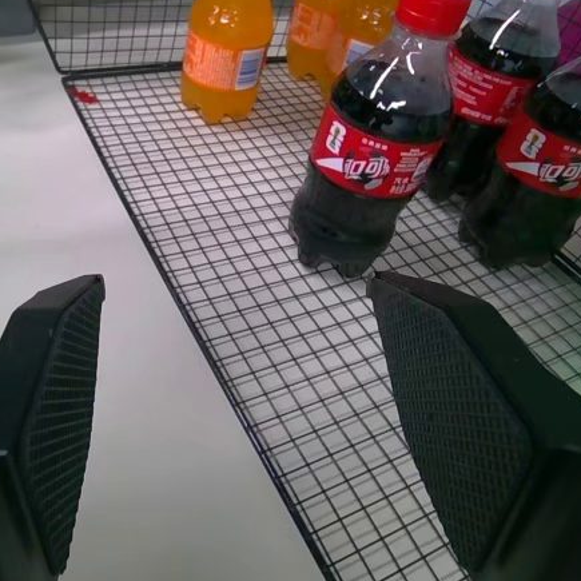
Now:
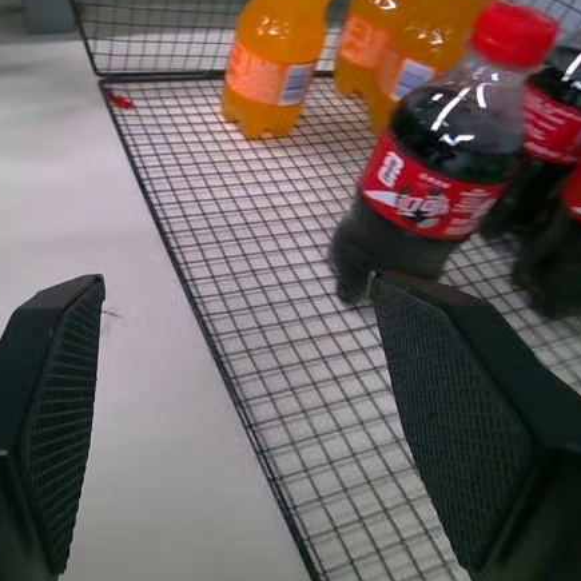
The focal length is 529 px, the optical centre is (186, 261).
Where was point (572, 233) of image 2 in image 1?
[506, 187]
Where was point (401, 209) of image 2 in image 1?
[348, 173]
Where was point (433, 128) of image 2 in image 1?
[371, 97]
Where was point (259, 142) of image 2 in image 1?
[220, 126]
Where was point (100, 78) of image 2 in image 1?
[63, 75]
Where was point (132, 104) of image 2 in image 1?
[96, 99]
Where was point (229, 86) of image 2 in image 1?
[186, 74]
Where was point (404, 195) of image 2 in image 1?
[349, 160]
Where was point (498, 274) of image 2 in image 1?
[448, 233]
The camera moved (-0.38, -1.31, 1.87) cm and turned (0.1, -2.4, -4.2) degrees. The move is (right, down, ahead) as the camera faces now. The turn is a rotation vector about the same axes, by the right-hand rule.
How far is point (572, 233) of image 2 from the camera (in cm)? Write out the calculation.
Same point in image 1: (506, 187)
Lens distortion: small
Corrected for the turn = (506, 187) rotated by (-0.1, 2.4, 4.2) degrees = (542, 211)
Parallax in x = 542 − 572 = -30 px
Pixels from centre = 542 − 186 = 356 px
Depth = (focal length × move right − pixels from centre × move ahead) ÷ parallax = (529 × (-0.38) − 356 × 1.87) ÷ (-30) = (-201.02 − 665.72) ÷ (-30) = -866.74 ÷ (-30) = 28.9 cm
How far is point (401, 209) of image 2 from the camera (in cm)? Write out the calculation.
Same point in image 1: (348, 173)
Lens distortion: small
Corrected for the turn = (348, 173) rotated by (-0.1, 2.4, 4.2) degrees = (379, 186)
Parallax in y = 186 − 209 = -23 px
Pixels from centre = 186 − 261 = -75 px
Depth = (focal length × move down − pixels from centre × move ahead) ÷ parallax = (529 × (-1.31) − (-75) × 1.87) ÷ (-23) = (-692.99 − (-140.25)) ÷ (-23) = -552.74 ÷ (-23) = 24.0 cm
